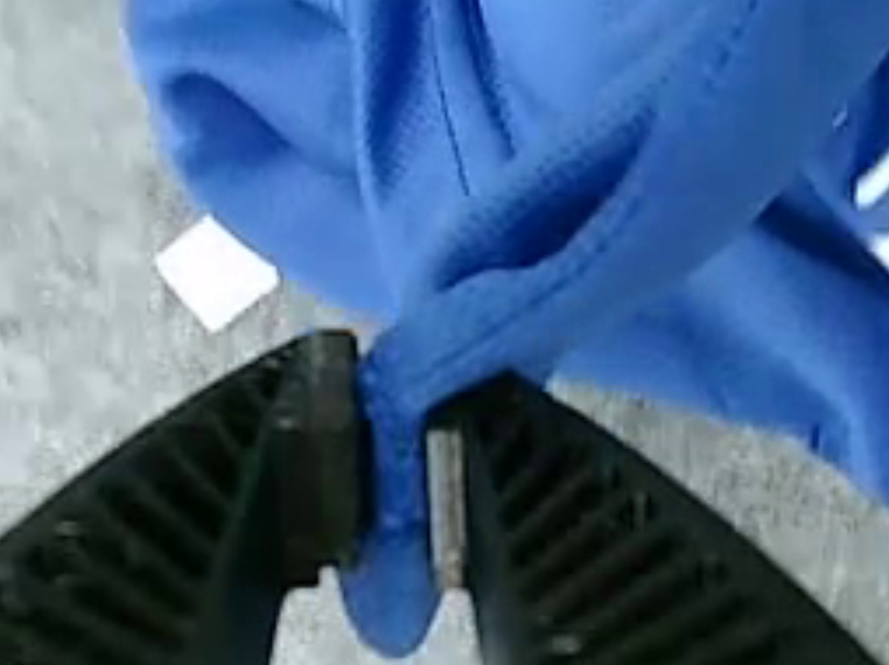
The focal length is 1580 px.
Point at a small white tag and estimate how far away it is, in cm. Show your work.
Pixel: (208, 264)
Opposite edges: (183, 232), (247, 307)
Size in pixels = √((247 - 183)² + (307 - 232)²) = 99 px
True size ≈ 1.6 cm
Depth = focal length · true size / size in pixels = 1580 · 1.6 / 99 = 25.5 cm
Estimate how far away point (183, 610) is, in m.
0.099
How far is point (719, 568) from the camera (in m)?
0.102
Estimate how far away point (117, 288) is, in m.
0.259
